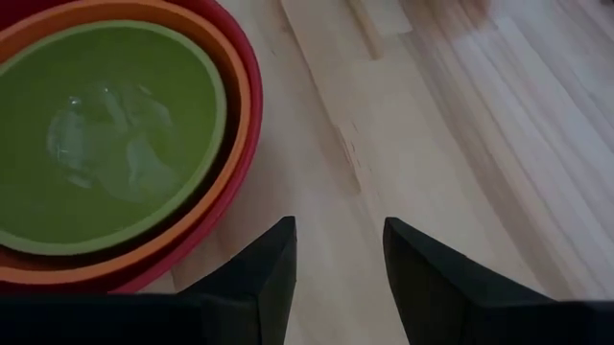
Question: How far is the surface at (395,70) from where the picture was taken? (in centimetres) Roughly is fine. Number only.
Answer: 35

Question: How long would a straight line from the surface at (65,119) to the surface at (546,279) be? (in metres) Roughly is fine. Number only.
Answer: 0.44

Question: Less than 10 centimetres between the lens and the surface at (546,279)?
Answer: No.

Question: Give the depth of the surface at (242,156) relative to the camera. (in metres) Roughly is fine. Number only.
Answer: 0.20

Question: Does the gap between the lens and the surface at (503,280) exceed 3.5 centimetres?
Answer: Yes.

